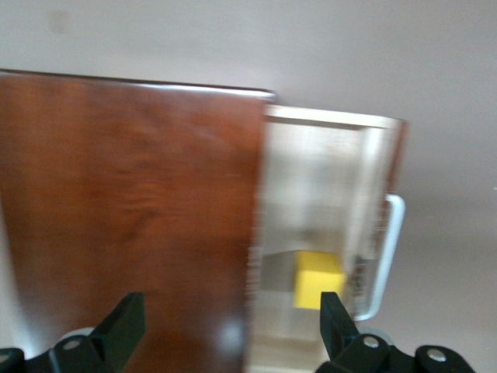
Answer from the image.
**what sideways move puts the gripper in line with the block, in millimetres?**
right 88

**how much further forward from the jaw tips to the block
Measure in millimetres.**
173

